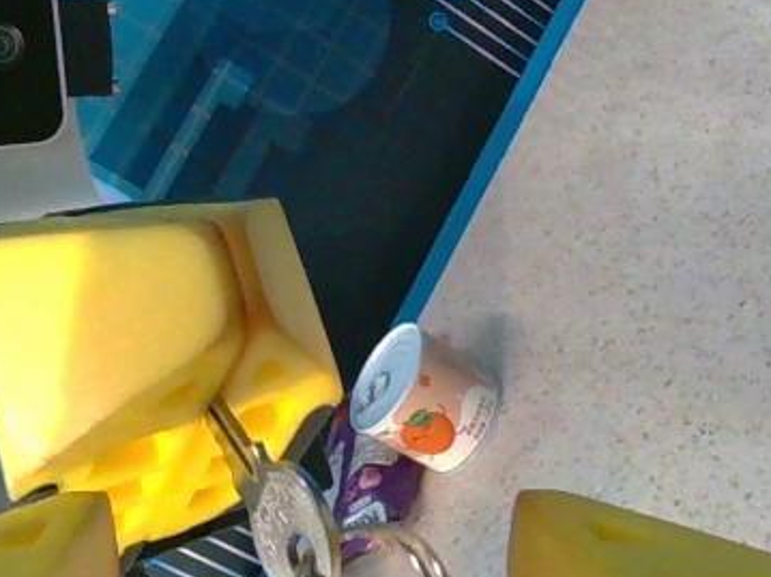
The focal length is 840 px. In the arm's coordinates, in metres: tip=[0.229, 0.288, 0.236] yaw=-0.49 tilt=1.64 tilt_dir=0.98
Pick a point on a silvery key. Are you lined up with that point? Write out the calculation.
Silvery key: pixel (295, 526)
Spot straight below the gripper: (312, 534)
Offset right in the image ≈ -0.003 m
Offset up in the image ≈ 0.005 m
Image right, in the arm's axes = (cos(yaw), sin(yaw)) = (cos(-0.49), sin(-0.49)) = (0.882, -0.471)
Image up, in the arm's axes = (-sin(yaw), cos(yaw)) = (0.471, 0.882)
Move = offset right * image right + offset up * image up = -0.003 * (0.882, -0.471) + 0.005 * (0.471, 0.882) = (0.000, 0.006) m
Target = tip + move = (0.229, 0.288) + (0.000, 0.006) = (0.229, 0.294) m
Distance to move = sqrt(0.000^2 + 0.006^2) = 0.006 m
Lined up (within 0.02 m)? 0.006 < 0.02, so yes
